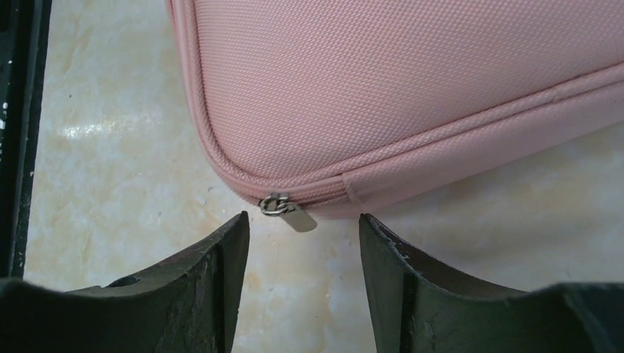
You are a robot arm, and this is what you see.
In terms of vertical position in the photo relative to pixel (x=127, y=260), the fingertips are further up.
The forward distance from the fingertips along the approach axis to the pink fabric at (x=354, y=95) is 0.010 meters.
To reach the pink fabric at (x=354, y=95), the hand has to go right.
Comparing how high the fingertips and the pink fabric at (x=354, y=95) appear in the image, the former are lower.
